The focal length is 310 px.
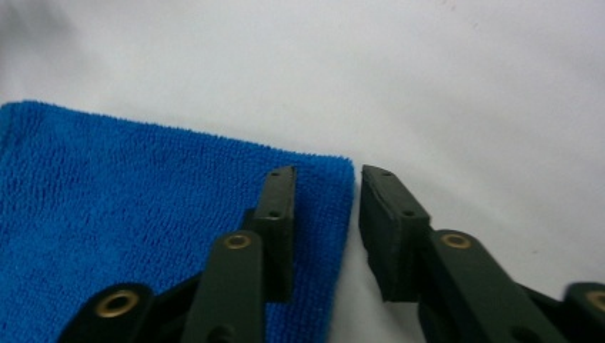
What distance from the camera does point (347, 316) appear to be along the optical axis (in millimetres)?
102

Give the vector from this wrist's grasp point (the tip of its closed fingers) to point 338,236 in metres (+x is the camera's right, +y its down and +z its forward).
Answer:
(0.003, 0.012, -0.016)

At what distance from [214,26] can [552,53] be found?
17.2 cm

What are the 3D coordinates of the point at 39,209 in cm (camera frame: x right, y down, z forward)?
(-11.1, 1.6, 12.9)

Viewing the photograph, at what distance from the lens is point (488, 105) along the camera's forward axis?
127 mm

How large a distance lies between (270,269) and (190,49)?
0.154m

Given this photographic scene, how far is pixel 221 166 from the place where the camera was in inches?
4.72

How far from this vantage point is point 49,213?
0.420 ft

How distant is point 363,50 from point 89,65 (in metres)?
0.169

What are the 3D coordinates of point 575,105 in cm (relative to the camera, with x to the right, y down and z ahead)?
(10.7, -2.6, 12.0)

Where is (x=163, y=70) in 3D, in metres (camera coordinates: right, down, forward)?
(-0.079, -0.058, 0.177)

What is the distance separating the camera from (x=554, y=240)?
0.102 meters

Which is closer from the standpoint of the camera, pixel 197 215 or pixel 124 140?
pixel 197 215

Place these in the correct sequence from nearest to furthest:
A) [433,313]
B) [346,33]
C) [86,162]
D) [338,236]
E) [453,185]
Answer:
[433,313]
[338,236]
[453,185]
[86,162]
[346,33]

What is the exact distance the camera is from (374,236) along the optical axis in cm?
8.4

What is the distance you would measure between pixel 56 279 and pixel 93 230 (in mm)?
19

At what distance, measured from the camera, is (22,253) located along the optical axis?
12.0cm

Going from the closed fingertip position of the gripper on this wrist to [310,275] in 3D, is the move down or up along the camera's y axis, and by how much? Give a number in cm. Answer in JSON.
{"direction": "down", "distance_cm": 2.2}

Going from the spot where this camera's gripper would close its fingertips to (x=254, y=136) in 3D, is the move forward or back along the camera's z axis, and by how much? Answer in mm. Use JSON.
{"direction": "forward", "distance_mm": 32}

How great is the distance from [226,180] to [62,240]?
0.226 ft

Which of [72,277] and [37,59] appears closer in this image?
[72,277]

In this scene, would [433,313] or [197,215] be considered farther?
[197,215]

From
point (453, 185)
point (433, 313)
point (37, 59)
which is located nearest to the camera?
point (433, 313)

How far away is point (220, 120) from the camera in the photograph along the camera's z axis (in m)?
0.152

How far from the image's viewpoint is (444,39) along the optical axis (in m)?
0.146

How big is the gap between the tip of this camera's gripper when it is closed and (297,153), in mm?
22
